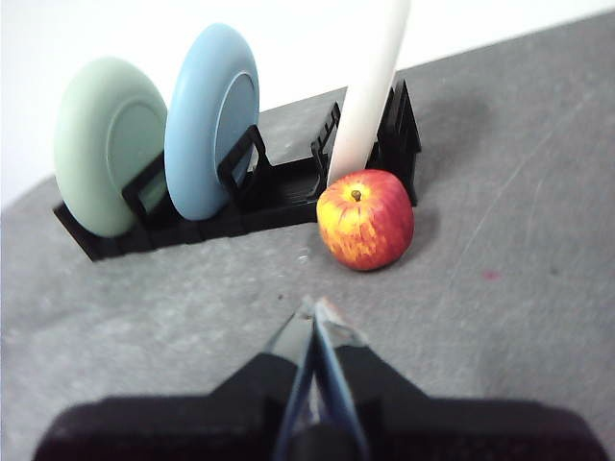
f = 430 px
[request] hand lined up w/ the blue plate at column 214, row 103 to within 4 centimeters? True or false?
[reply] False
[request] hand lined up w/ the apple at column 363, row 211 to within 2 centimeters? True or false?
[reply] False
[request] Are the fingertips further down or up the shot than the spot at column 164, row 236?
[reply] In the shot, the fingertips appear further down.
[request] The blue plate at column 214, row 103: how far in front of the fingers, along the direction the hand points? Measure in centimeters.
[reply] Close to 27 centimeters.
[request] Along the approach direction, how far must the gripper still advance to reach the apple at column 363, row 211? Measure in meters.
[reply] 0.16 meters more.
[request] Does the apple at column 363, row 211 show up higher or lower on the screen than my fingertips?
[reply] The apple at column 363, row 211 is higher in the photo.
